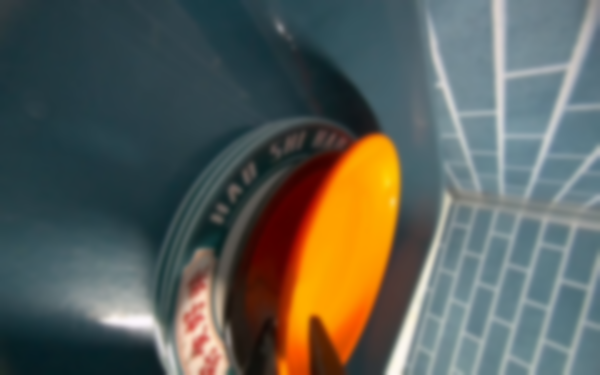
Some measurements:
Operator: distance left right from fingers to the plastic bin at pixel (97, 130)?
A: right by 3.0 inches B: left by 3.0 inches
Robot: B
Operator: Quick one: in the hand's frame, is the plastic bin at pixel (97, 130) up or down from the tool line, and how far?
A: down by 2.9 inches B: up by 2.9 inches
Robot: B
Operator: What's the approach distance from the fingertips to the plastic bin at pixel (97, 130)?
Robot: 0.9 inches
